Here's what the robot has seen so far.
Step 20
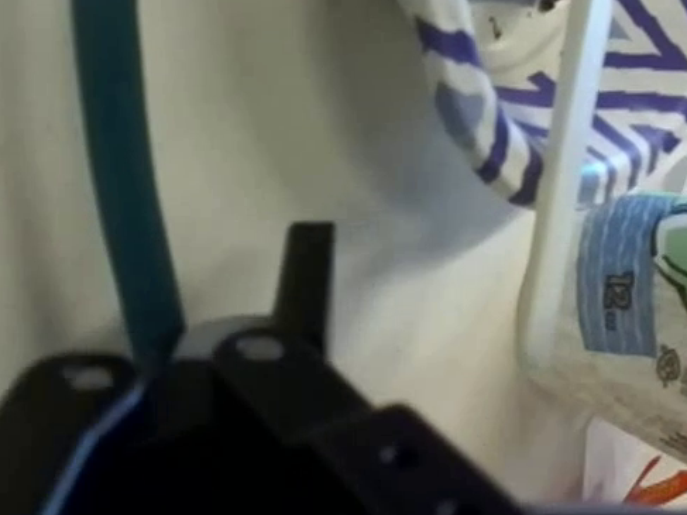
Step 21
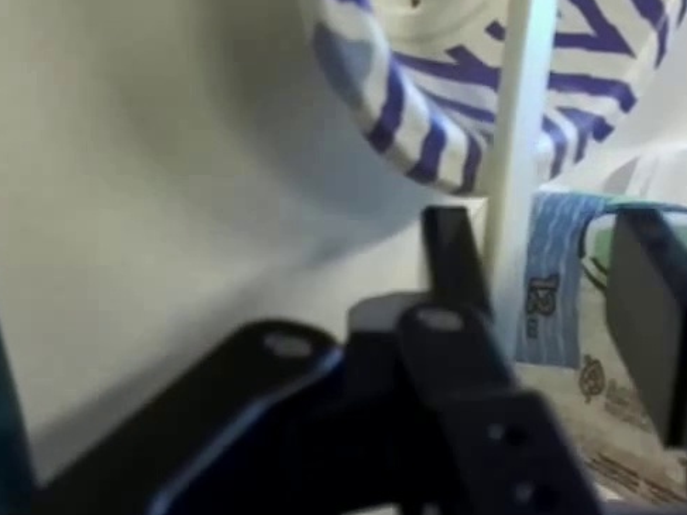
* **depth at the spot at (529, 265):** 232 mm
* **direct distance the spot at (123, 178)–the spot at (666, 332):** 88 mm
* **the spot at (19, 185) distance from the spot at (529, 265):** 123 mm
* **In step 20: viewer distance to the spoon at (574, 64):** 183 mm
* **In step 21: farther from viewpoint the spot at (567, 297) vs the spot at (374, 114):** the spot at (567, 297)
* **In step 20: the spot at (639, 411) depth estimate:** 253 mm
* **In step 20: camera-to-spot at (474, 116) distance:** 166 mm
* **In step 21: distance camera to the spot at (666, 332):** 162 mm
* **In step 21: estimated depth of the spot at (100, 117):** 155 mm
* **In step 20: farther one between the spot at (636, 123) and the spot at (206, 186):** the spot at (636, 123)
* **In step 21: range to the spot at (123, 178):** 162 mm
